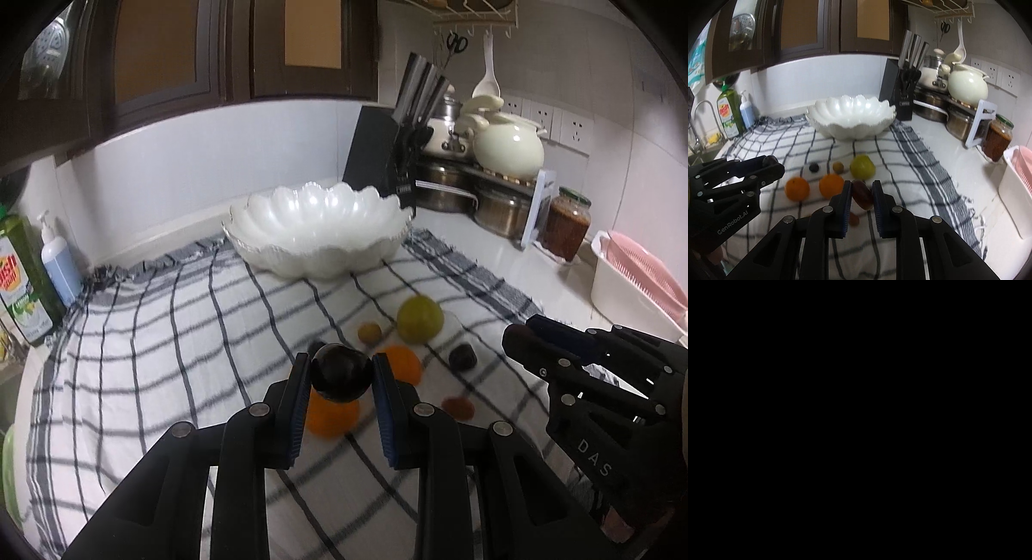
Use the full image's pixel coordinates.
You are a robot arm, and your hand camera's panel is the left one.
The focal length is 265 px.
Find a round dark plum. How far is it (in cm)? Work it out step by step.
Pixel: (341, 373)
Opposite edges: (331, 401), (349, 347)
Apparent size = sqrt((349 - 331)**2 + (401 - 347)**2) = 57 px
True size ~ 2.5 cm
Depth = focal length * true size / apparent size = 265 * 2.5 / 57 = 11.6 cm
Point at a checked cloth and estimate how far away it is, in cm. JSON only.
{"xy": [172, 345], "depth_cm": 25.3}
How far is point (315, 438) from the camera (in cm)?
18.4
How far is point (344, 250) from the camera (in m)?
0.281
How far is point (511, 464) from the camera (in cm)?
4.5
